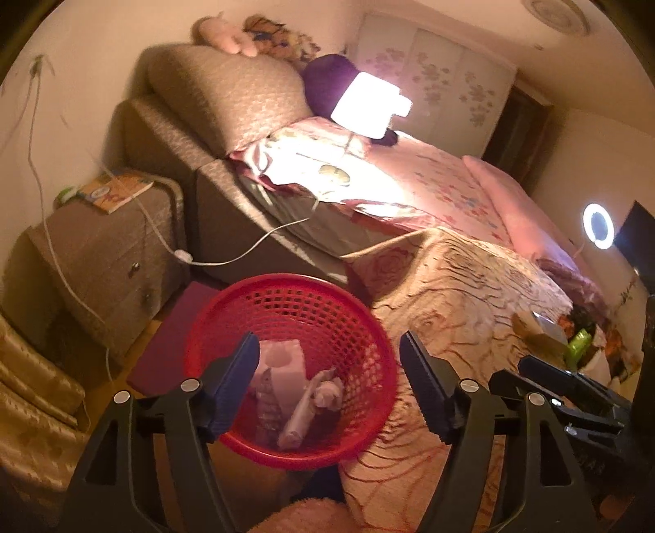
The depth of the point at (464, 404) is 6.8 cm.
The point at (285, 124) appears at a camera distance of 94.5 cm.
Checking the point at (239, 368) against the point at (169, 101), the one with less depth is the point at (239, 368).
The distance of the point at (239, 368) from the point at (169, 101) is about 92.2 cm.
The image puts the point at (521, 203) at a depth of 98.1 cm.
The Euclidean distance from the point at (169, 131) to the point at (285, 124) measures 51.6 cm.
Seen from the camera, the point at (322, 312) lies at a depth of 31.2 cm.
